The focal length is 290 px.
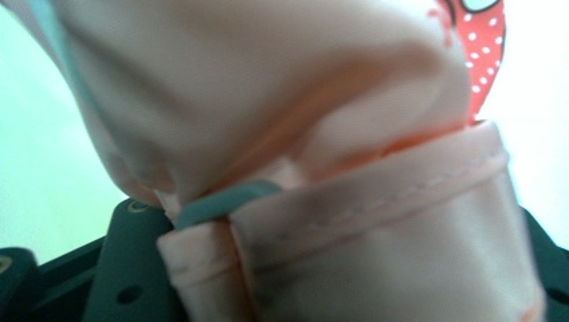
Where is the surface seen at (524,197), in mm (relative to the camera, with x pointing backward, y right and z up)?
(-271, 225, -34)

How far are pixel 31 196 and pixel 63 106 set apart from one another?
0.279 ft

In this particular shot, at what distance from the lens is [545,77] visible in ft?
1.044

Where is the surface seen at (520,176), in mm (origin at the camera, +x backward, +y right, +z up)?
(-278, 227, -15)

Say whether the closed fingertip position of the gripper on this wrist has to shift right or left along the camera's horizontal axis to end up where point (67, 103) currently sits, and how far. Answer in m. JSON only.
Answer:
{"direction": "left", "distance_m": 0.212}

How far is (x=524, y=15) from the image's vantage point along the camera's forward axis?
347 millimetres

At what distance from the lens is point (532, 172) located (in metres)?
0.280

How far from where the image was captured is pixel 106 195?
245mm

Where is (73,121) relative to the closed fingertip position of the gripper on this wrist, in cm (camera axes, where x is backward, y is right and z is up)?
(-15.3, -20.4, 3.8)

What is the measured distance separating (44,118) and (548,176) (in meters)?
0.478

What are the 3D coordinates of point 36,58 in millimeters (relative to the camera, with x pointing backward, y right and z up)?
(-281, -241, 100)

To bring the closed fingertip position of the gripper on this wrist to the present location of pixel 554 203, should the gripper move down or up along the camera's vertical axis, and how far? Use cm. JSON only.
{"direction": "down", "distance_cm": 3.7}

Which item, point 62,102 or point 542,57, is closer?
point 62,102

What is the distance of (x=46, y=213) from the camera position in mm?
239

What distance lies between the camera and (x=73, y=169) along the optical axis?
0.823 feet

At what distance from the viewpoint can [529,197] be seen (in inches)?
10.68

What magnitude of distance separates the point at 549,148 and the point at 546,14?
0.596 ft

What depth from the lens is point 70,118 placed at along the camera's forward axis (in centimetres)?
26.5

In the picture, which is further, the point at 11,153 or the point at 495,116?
the point at 495,116

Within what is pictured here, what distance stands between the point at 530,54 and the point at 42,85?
514 mm

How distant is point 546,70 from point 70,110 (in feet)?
1.625

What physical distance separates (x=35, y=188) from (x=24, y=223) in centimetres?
2.9

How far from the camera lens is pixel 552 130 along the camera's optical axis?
297 mm

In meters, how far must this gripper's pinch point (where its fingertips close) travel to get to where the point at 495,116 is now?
0.284

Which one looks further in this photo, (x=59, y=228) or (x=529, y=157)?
(x=529, y=157)
